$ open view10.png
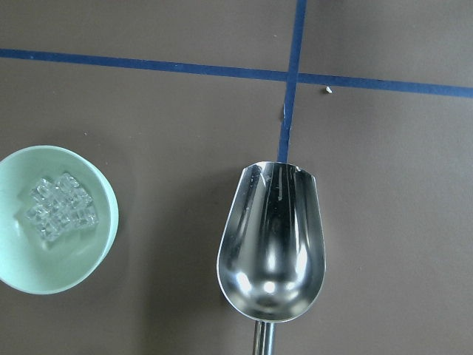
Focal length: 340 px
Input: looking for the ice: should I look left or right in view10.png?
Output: Left
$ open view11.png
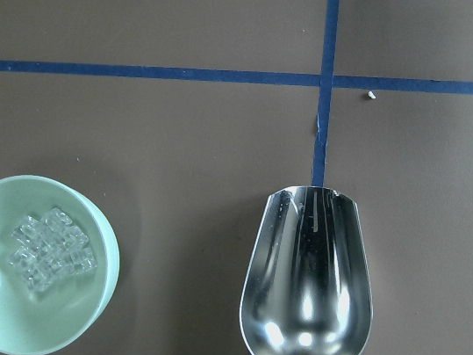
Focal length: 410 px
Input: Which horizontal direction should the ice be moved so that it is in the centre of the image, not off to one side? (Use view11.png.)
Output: Right
